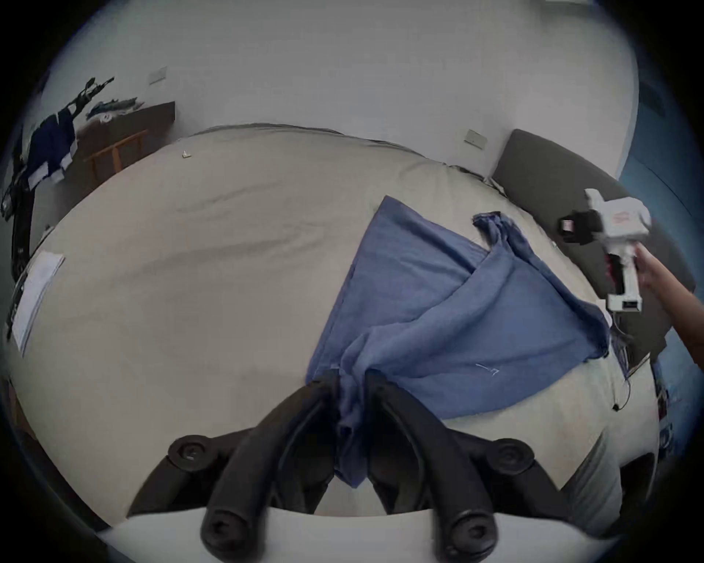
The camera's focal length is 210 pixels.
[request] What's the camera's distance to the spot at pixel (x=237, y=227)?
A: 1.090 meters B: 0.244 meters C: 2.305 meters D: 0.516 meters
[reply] B
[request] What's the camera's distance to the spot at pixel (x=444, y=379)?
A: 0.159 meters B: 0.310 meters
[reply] A
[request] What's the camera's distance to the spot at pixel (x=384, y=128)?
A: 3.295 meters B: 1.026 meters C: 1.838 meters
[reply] B
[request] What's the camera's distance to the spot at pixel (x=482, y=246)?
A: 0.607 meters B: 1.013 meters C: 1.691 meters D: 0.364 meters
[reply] D
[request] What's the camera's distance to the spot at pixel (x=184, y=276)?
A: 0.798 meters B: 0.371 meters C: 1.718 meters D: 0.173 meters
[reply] D
